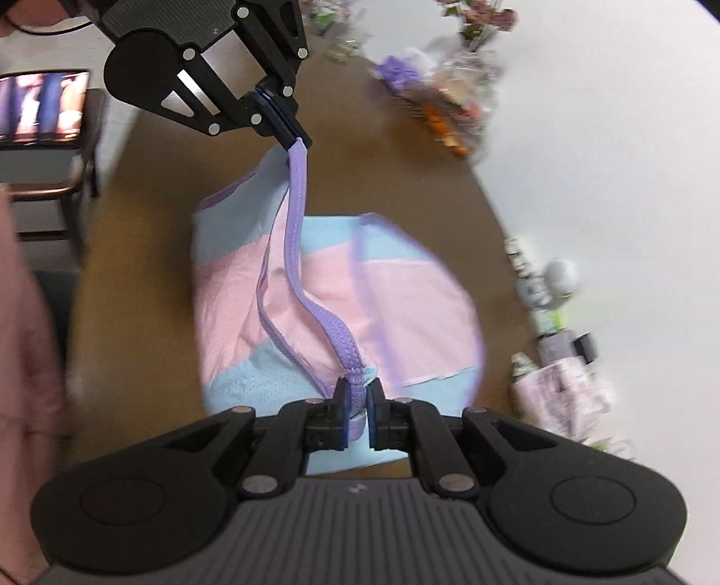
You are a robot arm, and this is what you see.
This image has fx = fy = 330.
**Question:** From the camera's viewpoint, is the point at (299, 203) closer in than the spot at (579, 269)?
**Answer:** Yes.

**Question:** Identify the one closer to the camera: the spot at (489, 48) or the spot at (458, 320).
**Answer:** The spot at (458, 320).

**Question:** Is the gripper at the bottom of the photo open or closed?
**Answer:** It is nearly closed, with its fingers pinching the purple edge of the fabric.

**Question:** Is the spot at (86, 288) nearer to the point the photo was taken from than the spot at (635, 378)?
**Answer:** Yes.

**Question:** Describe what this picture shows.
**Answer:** Black robot grippers hold a pink, light blue and purple piece of fabric over a brown table, with assorted small items along the table's edge by a white wall.

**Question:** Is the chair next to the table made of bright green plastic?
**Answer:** No, the chair is dark with a brown wooden edge, not bright green.

